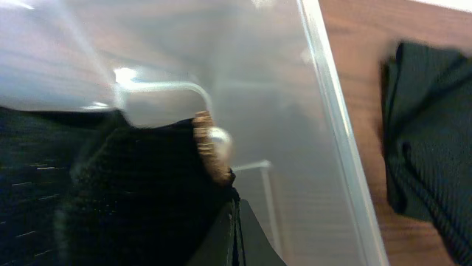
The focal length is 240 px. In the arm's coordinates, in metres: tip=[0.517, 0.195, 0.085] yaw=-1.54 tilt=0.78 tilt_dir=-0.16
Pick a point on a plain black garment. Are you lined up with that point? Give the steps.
Plain black garment: at (426, 109)
Spot straight below the gripper: (212, 218)
Offset right in the image ≈ 0.206 m
Offset up in the image ≈ 0.101 m
Image right, in the arm's axes = (cos(yaw), sin(yaw)) = (cos(-1.54), sin(-1.54)) = (0.031, -1.000)
Image up, in the arm's axes = (-sin(yaw), cos(yaw)) = (1.000, 0.031)
Move = offset right · image right + offset up · image up = 0.206 · (0.031, -1.000) + 0.101 · (1.000, 0.031) = (0.107, -0.203) m
Goal = tip + move = (0.517, 0.195) + (0.107, -0.203) = (0.624, -0.008) m
Length of the move = √(0.107² + (-0.203)²) = 0.229 m
Lined up (within 0.02 m)? 0.229 ≥ 0.02, so no
